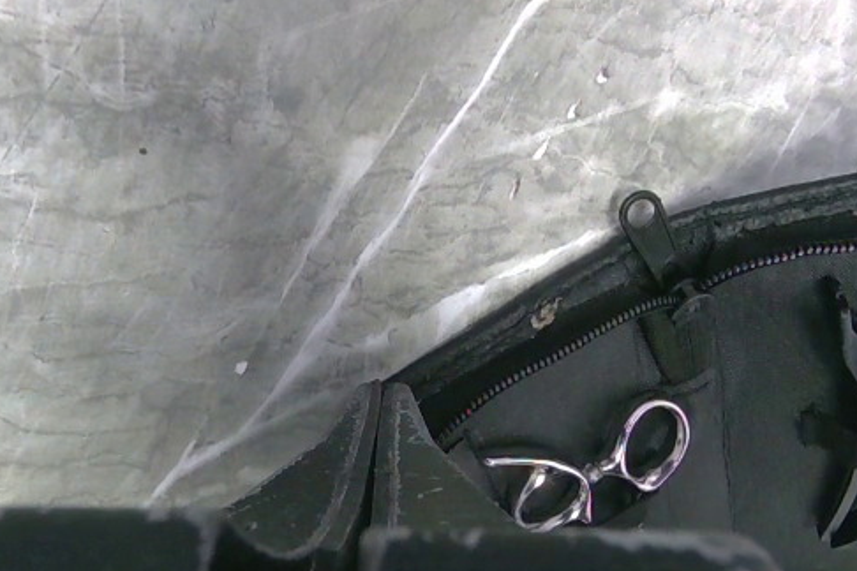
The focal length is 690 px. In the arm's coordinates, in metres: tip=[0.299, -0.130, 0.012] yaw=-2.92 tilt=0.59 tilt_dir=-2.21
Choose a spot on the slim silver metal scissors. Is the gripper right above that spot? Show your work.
Slim silver metal scissors: at (612, 467)
Going straight down, the gripper lands at: (373, 382)
Gap right in the picture ~ 0.066 m
Gap up in the picture ~ -0.042 m
Picture right, in the arm's axes = (cos(yaw), sin(yaw)) = (cos(-2.92), sin(-2.92)) = (-0.976, -0.220)
Picture up, in the arm's axes = (-sin(yaw), cos(yaw)) = (0.220, -0.976)
Move = gap right * picture right + gap up * picture up = 0.066 * (-0.976, -0.220) + (-0.042) * (0.220, -0.976) = (-0.074, 0.026) m
Target = tip + move = (0.299, -0.130) + (-0.074, 0.026) = (0.225, -0.104) m
Distance to move = sqrt((-0.074)**2 + 0.026**2) = 0.078 m
Lined up (within 0.02 m)? 0.078 >= 0.02, so no
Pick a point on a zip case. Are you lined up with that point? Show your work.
Zip case: at (804, 318)
Going straight down, the gripper lands at: (373, 382)
Gap right in the picture ~ 0.128 m
Gap up in the picture ~ -0.007 m (as if seen from straight overhead; perspective puts the point's pixel above the landing spot)
Picture right, in the arm's axes = (cos(yaw), sin(yaw)) = (cos(-2.92), sin(-2.92)) = (-0.976, -0.220)
Picture up, in the arm's axes = (-sin(yaw), cos(yaw)) = (0.220, -0.976)
Move = gap right * picture right + gap up * picture up = 0.128 * (-0.976, -0.220) + (-0.007) * (0.220, -0.976) = (-0.126, -0.021) m
Target = tip + move = (0.299, -0.130) + (-0.126, -0.021) = (0.173, -0.151) m
Distance to move = sqrt((-0.126)**2 + (-0.021)**2) = 0.128 m
Lined up (within 0.02 m)? 0.128 >= 0.02, so no
